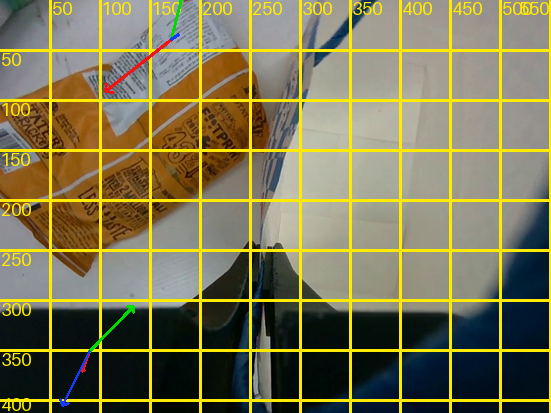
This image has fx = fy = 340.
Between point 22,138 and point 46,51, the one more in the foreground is point 22,138.
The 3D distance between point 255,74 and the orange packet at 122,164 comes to 157 mm.
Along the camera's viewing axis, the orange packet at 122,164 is 309 mm out.
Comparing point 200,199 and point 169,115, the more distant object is point 200,199.
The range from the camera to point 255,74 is 337 mm.
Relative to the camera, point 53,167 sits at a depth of 305 mm.
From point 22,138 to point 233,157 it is 182 mm.
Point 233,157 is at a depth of 326 mm.
